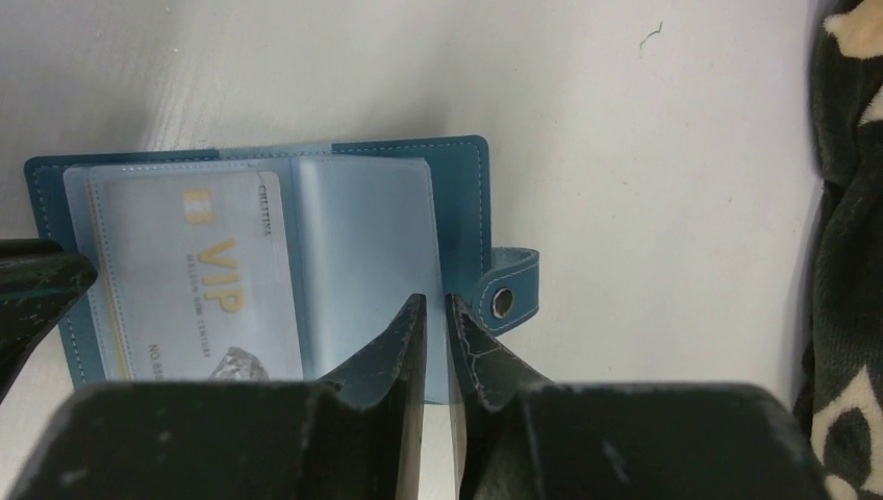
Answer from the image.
Operator: Making a two-panel strip of the pale credit card at 192,226 and the wallet arranged as they are in the photo, which panel goes on the left, the pale credit card at 192,226 or the wallet?
A: the wallet
B: the pale credit card
Robot: B
Operator: Turning the picture a quarter turn clockwise, is the pale credit card at 192,226 then above or below the wallet?
A: above
B: below
Robot: A
